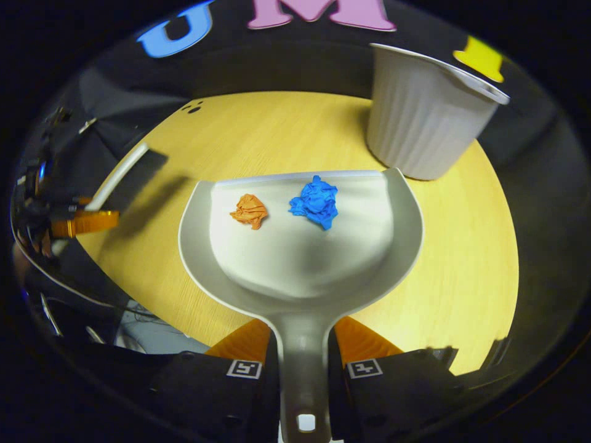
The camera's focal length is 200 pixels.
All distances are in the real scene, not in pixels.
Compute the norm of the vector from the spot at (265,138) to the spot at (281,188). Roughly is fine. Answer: 157mm
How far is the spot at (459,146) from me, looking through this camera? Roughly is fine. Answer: 140mm
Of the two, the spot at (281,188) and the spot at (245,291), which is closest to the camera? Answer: The spot at (245,291)
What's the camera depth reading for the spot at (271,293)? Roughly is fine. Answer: 140mm
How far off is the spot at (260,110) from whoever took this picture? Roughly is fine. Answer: 334mm
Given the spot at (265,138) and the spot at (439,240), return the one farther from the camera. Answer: The spot at (265,138)
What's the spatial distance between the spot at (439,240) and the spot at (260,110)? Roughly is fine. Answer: 394mm
